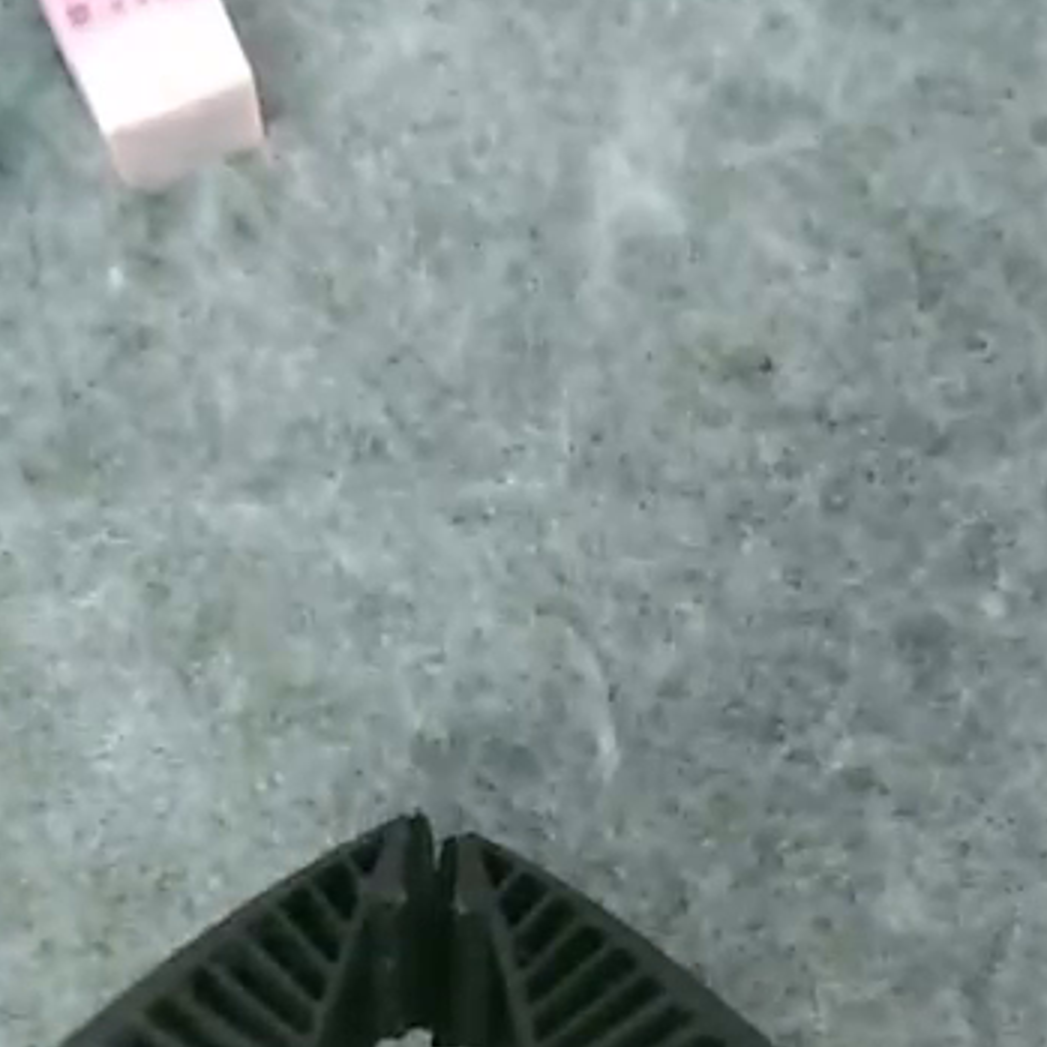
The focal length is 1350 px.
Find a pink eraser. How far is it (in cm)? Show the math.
Position in the image: (136, 49)
Edge pixels: (68, 68), (219, 3)
Size in pixels = √((219 − 68)² + (68 − 3)²) = 164 px
Actual size ≈ 1.6 cm
Distance = focal length × actual size ÷ size in pixels = 1350 × 1.6 ÷ 164 = 13.2 cm
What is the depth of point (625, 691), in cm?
13.9
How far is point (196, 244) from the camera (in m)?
0.14
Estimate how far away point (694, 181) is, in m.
0.14
